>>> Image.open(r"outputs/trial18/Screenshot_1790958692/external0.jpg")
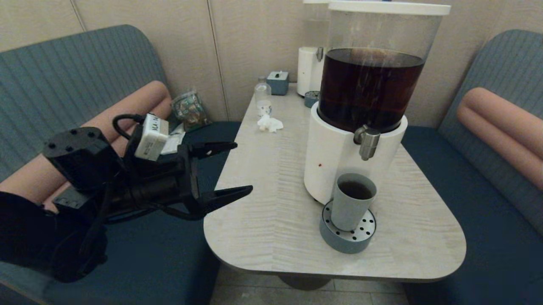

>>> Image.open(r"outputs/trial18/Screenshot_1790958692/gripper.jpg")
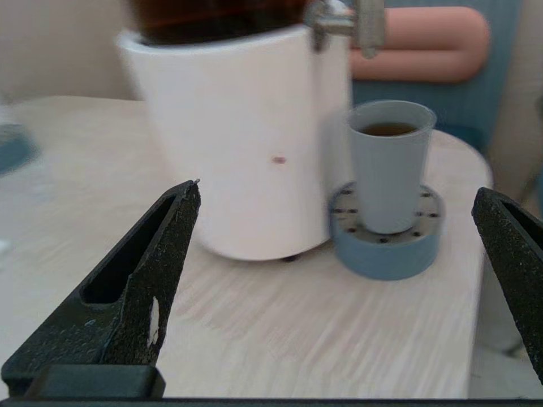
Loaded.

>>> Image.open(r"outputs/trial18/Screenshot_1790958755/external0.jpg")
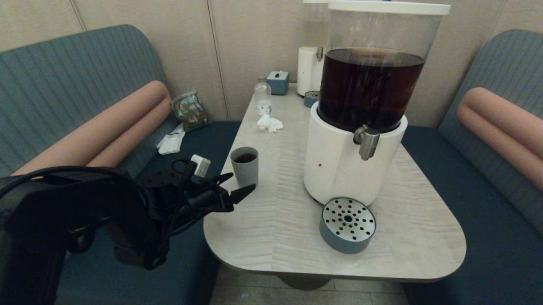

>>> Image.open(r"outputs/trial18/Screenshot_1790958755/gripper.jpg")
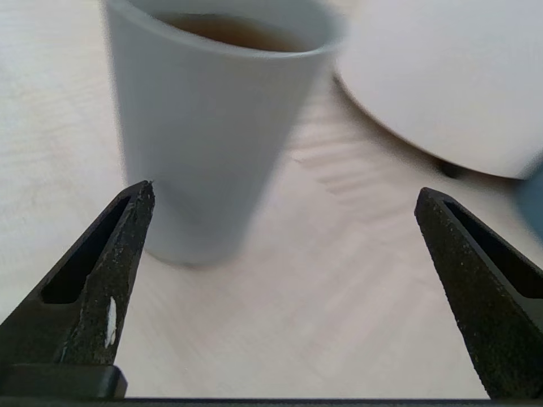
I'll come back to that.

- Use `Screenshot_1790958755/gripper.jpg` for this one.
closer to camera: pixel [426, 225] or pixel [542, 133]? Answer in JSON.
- {"estimate": "pixel [426, 225]"}
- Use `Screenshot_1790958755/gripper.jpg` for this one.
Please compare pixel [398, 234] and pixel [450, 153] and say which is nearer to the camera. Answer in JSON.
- {"estimate": "pixel [398, 234]"}
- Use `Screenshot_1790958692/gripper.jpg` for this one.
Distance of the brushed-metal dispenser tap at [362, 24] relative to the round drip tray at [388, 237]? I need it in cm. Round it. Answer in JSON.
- {"estimate_cm": 20}
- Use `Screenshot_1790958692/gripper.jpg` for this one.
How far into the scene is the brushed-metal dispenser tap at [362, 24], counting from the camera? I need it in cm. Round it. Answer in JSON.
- {"estimate_cm": 30}
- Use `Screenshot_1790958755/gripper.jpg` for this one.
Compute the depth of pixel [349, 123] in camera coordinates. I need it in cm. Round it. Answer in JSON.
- {"estimate_cm": 31}
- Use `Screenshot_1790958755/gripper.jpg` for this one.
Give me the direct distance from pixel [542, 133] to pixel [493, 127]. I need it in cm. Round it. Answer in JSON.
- {"estimate_cm": 4}
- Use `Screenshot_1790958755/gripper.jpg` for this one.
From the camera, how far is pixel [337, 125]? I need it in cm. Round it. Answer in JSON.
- {"estimate_cm": 30}
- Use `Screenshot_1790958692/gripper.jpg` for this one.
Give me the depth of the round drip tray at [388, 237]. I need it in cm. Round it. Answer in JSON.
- {"estimate_cm": 36}
